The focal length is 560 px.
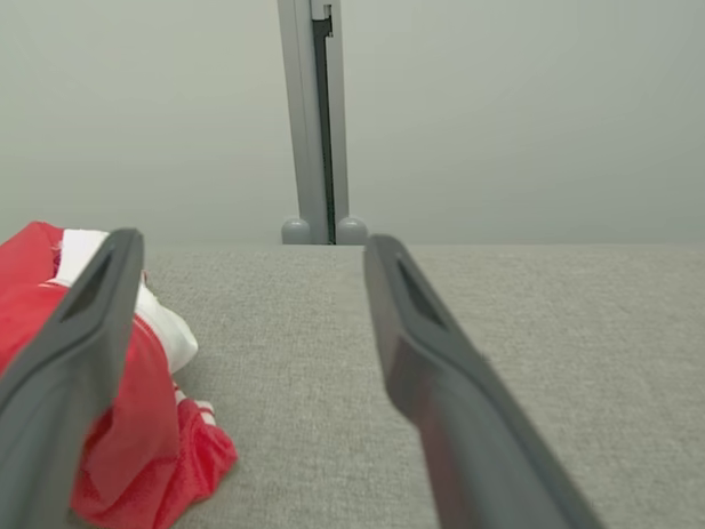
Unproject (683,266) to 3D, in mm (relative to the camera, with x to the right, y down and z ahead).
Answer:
(207, 0, 388)

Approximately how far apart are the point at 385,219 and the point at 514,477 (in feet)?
2.110

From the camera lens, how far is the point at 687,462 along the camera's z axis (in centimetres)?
24.8

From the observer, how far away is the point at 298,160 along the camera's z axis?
67.3cm

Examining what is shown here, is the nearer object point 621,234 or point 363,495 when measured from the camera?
point 363,495

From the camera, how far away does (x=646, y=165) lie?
2.119 feet

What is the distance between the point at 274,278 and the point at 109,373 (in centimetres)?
29.8

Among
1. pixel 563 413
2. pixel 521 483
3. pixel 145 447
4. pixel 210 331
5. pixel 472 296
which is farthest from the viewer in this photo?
pixel 472 296

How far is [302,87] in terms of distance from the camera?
62.7 cm

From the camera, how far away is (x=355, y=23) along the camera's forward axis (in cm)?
58.4

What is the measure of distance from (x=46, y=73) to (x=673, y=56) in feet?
2.270

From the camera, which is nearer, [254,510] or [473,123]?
[254,510]

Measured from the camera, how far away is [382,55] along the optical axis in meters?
0.601

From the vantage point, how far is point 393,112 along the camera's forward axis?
0.634 meters

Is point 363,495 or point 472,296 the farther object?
point 472,296

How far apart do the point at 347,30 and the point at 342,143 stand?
0.421 ft

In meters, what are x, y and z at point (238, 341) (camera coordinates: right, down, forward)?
(-0.064, 0.043, 0.312)

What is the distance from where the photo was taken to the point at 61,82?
0.631m

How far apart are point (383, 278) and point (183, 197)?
2.148ft

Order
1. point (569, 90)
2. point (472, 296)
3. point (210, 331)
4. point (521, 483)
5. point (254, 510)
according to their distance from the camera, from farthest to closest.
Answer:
1. point (569, 90)
2. point (472, 296)
3. point (210, 331)
4. point (254, 510)
5. point (521, 483)

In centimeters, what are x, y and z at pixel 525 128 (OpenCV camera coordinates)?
(18.5, -14.9, 63.4)

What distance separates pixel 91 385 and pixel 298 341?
23.5 centimetres

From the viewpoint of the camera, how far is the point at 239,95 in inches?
24.80
